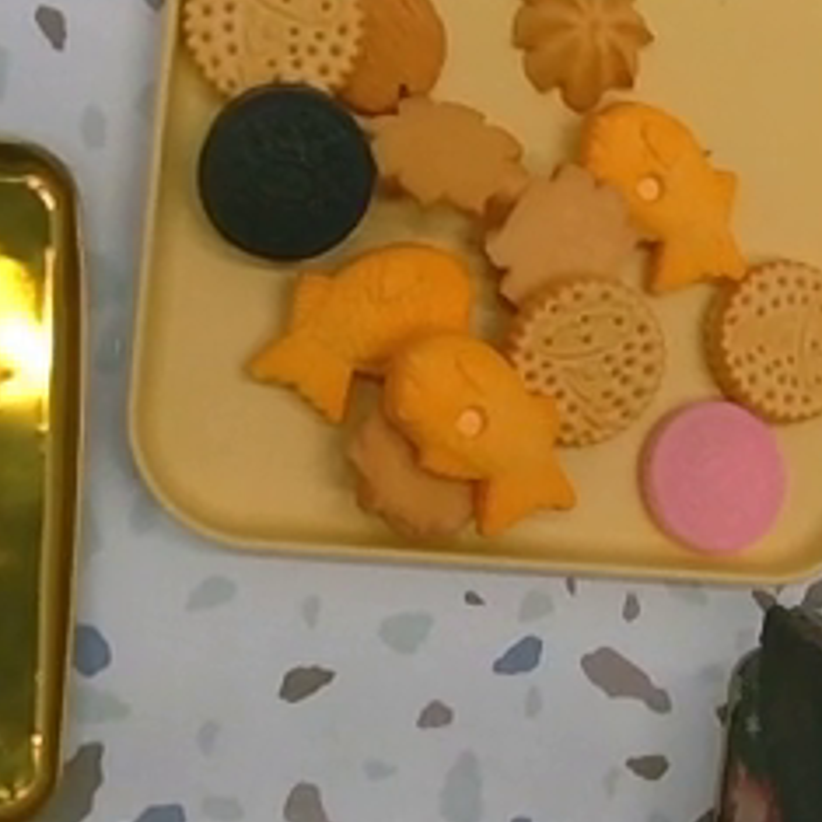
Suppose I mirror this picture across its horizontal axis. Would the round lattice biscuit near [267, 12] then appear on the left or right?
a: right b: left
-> b
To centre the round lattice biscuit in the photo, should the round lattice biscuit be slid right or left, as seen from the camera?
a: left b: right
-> b
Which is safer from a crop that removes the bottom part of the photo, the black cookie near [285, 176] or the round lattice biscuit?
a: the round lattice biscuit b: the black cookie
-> a
